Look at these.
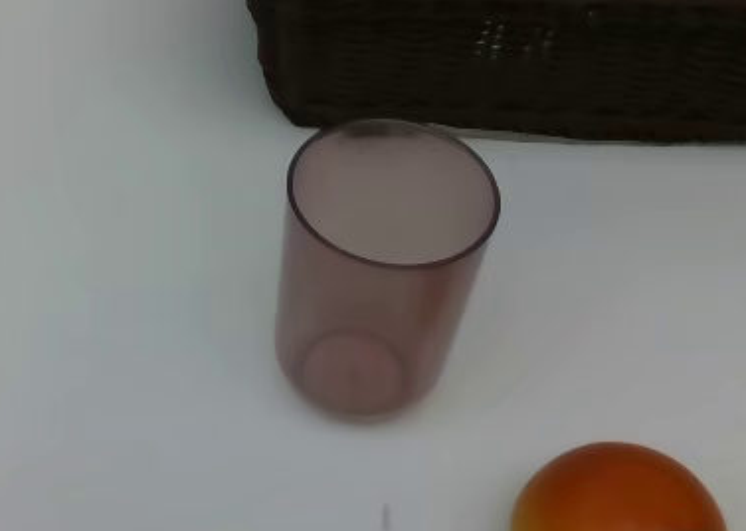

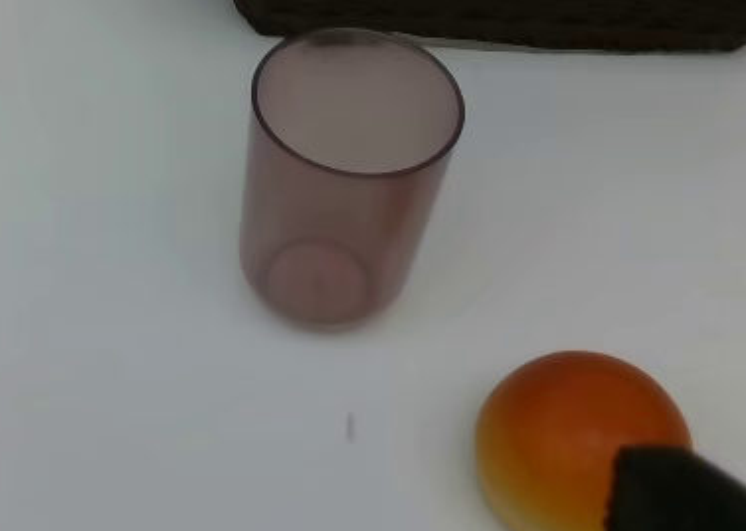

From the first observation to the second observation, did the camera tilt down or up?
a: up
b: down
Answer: b: down
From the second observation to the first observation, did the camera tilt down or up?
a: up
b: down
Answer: a: up
